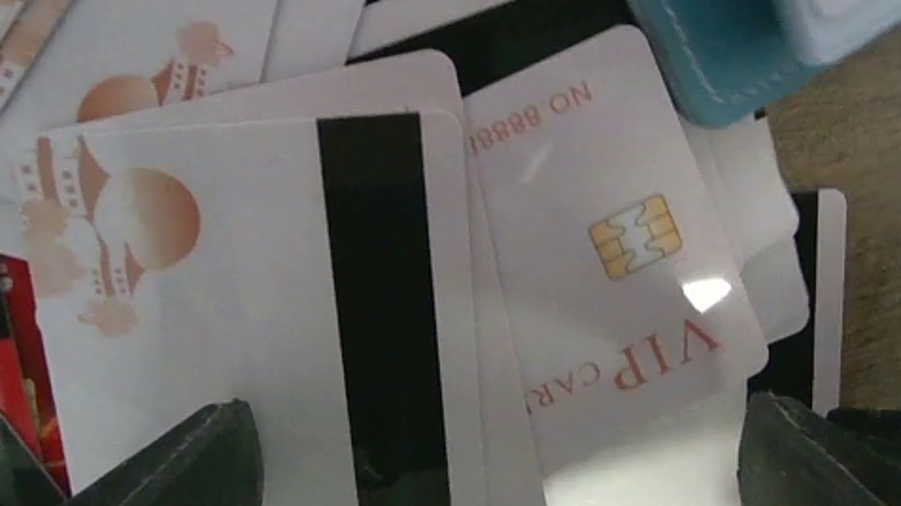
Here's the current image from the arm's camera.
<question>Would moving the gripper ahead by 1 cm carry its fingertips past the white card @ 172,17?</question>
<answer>Nope.</answer>
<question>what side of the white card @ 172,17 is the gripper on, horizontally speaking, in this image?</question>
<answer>right</answer>
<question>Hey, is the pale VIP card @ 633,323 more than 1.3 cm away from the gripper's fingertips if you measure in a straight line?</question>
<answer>Yep.</answer>
